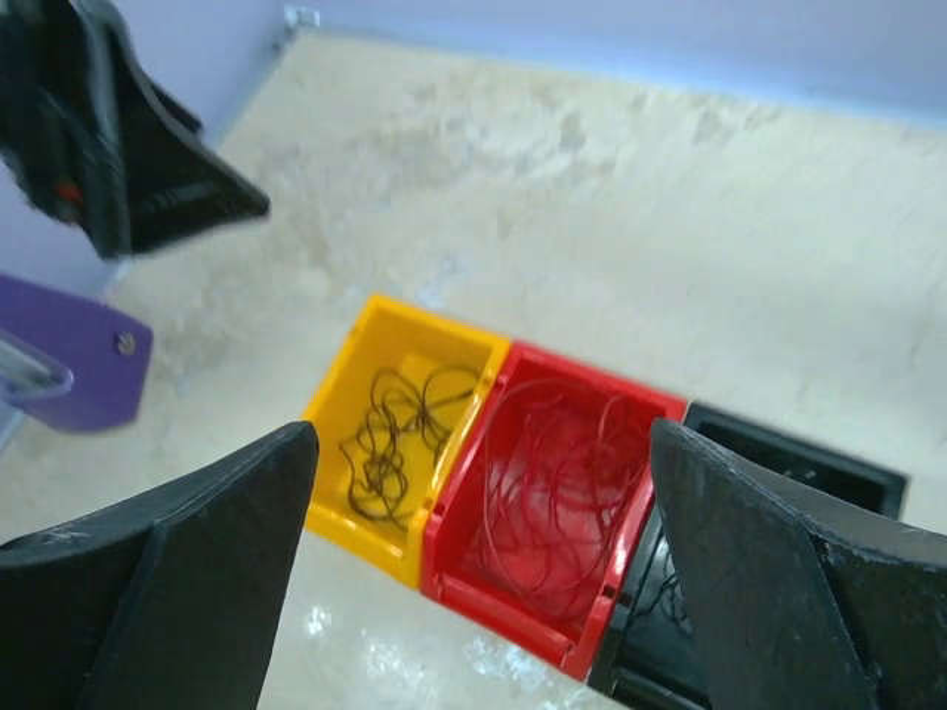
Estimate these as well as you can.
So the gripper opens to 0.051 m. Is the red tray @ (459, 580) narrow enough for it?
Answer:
no
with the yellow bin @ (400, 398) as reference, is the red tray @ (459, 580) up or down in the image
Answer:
down
